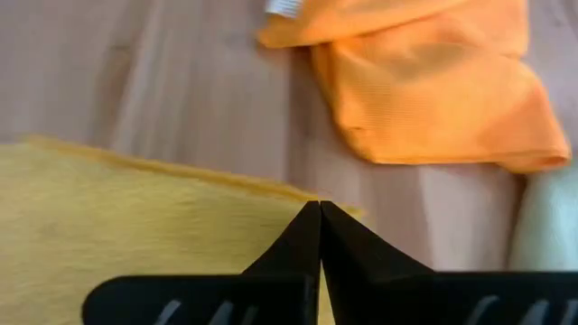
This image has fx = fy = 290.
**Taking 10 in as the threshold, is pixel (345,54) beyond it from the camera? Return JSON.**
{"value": false}

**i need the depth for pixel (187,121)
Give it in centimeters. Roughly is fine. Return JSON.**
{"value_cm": 15}

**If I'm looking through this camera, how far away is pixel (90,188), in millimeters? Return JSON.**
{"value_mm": 129}

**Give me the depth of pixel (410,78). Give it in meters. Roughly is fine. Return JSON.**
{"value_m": 0.17}

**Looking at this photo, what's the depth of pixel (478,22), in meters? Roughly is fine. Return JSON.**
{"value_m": 0.20}

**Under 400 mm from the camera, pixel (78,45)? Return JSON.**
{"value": true}

